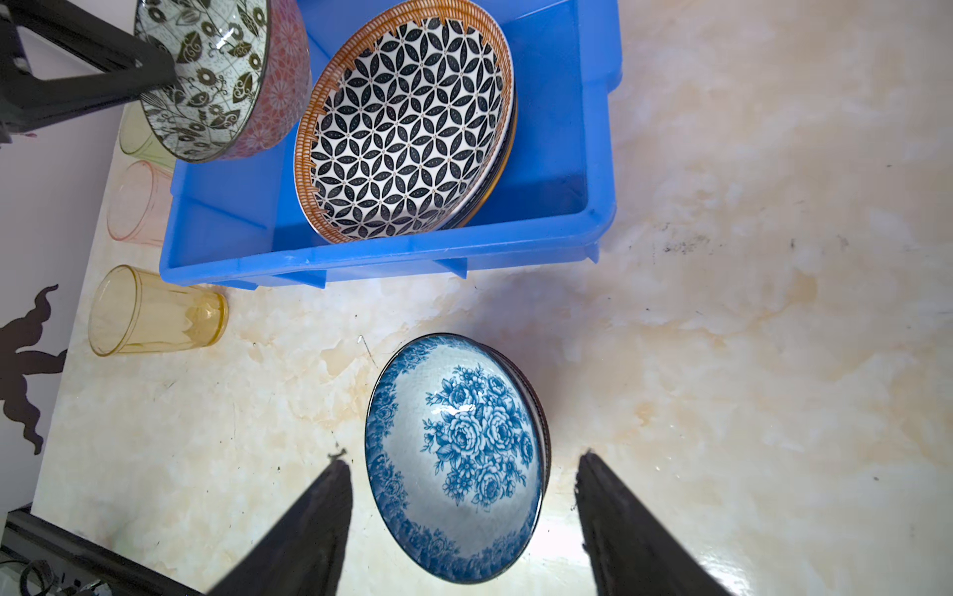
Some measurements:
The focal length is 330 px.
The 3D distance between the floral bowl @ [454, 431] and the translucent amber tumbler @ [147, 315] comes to 31.4 cm.
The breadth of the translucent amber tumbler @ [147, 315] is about 7.3 cm.
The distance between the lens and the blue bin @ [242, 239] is 34.6 cm.
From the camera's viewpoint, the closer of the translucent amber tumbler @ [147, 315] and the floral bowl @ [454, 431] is the floral bowl.
